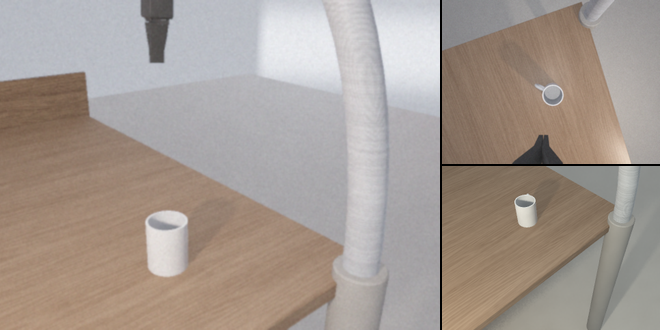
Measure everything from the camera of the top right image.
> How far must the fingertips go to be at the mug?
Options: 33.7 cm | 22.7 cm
33.7 cm
